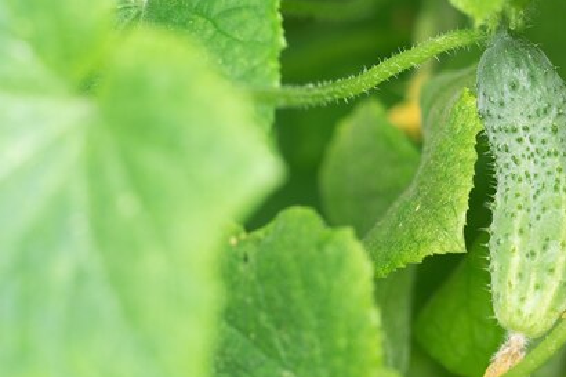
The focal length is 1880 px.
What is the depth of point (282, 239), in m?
0.545
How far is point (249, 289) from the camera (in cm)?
55.1
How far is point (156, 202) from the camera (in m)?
0.465
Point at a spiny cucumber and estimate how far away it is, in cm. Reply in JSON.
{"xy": [530, 187], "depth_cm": 57.9}
